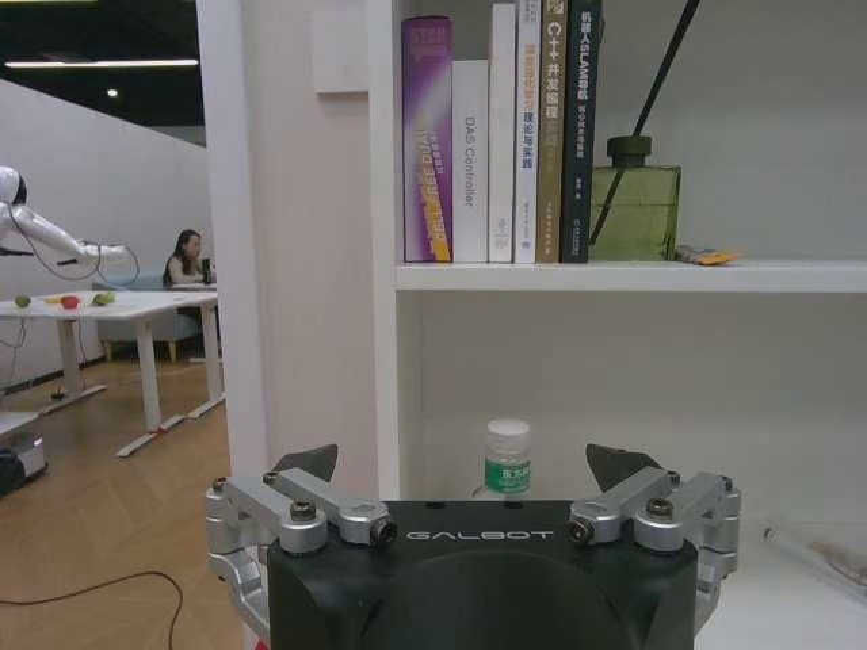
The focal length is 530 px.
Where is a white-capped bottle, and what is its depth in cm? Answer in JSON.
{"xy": [507, 440], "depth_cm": 46.0}
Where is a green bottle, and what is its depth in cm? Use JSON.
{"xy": [640, 226], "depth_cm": 51.1}
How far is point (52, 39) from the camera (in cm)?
509.9
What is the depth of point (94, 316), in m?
2.726
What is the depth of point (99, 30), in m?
5.129
